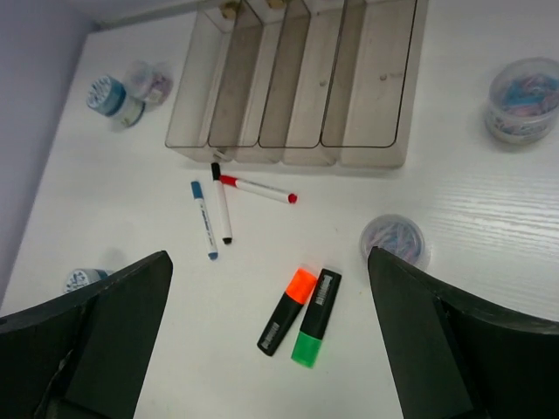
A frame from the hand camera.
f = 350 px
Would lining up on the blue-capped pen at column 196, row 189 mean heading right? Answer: no
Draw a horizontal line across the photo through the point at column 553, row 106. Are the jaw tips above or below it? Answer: below
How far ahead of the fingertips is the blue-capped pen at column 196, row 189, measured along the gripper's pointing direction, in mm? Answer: 267
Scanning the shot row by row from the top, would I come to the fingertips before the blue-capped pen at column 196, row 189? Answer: no
